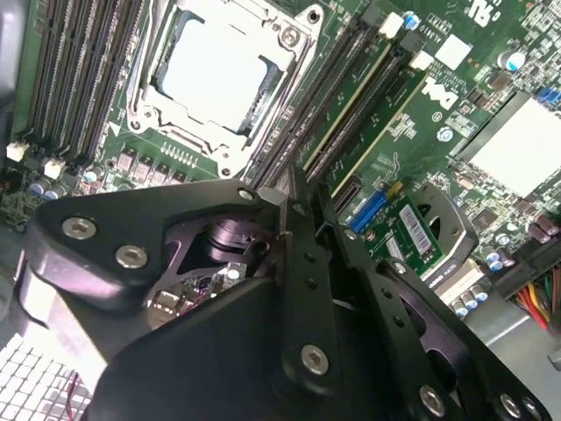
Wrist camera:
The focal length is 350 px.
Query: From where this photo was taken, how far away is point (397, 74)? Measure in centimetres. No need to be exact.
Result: Looks like 17 cm.
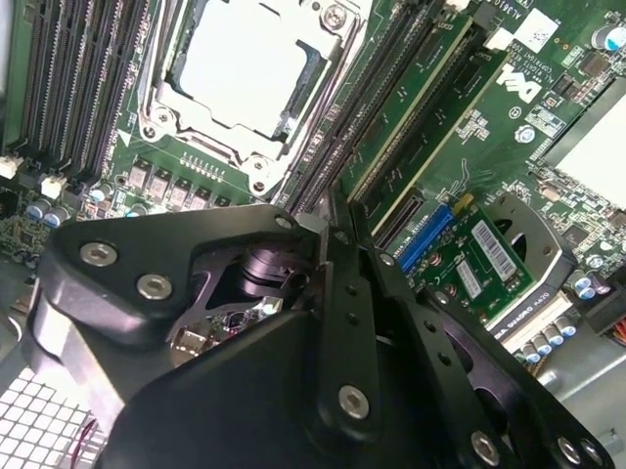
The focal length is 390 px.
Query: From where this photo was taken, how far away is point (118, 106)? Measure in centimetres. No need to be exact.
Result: Looks like 17 cm.
